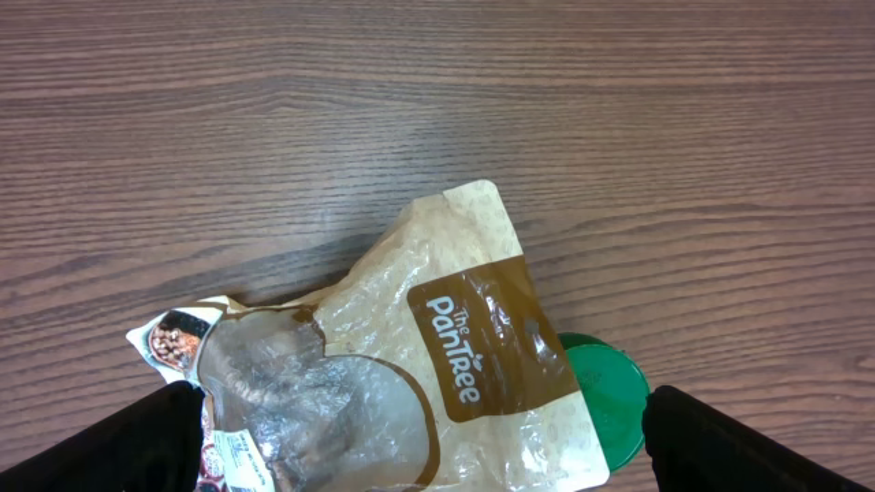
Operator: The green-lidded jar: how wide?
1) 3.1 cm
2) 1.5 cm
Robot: 1
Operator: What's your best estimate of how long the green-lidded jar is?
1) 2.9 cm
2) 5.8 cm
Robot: 2
